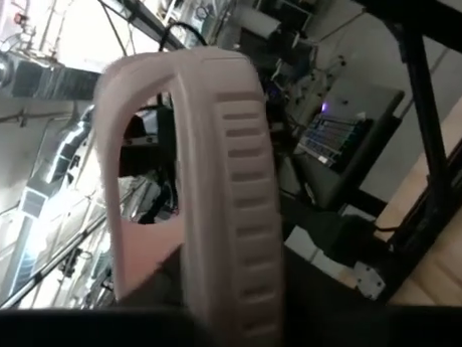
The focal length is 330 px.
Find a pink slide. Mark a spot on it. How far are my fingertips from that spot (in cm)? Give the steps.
Where the fingertips would meet: at (226, 241), depth ≈ 11.0 cm
Pink slide: at (226, 226), depth ≈ 6.7 cm
Ahead = object depth - fingertip depth = 6.7 - 11.0 = -4.3 cm
Right of the fingertips ≈ -0.4 cm
Down from the fingertips ≈ -1.0 cm
Total distance = √(ahead² + right² + down²) = √((-4.3)² + (-0.4)² + (-1.0)²) = 4.4 cm
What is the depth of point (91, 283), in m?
4.51
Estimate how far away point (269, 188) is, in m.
0.07
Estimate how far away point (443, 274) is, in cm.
49.6
